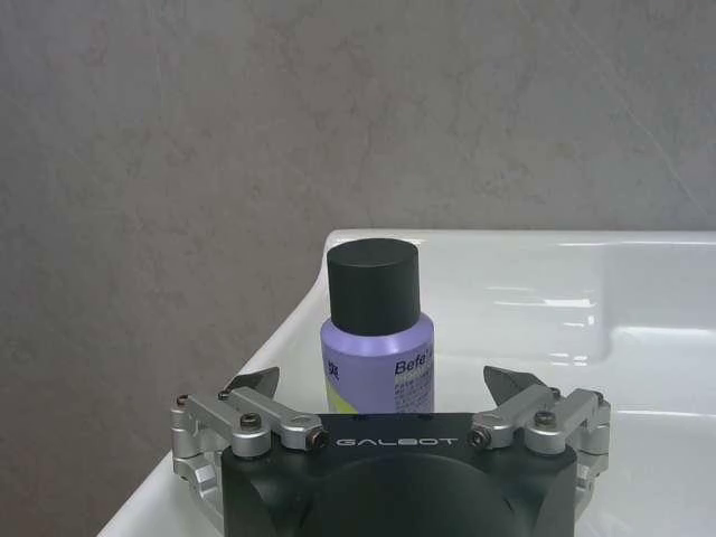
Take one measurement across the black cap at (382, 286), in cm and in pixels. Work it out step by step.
True span ≈ 3.2 cm
Edge pixels: (329, 288), (418, 285)
Span in pixels = sqrt((418 - 329)^2 + (288 - 285)^2) = 89 px
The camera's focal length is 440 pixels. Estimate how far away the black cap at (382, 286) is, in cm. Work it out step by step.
Depth = focal length * true span / span in pixels = 440 * 3.2 / 89 = 15.8 cm
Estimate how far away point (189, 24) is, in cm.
33.9
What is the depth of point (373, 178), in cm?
34.8
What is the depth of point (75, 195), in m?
0.429
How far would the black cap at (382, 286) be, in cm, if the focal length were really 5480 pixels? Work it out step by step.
Depth = focal length * true span / span in pixels = 5480 * 3.2 / 89 = 197.0 cm
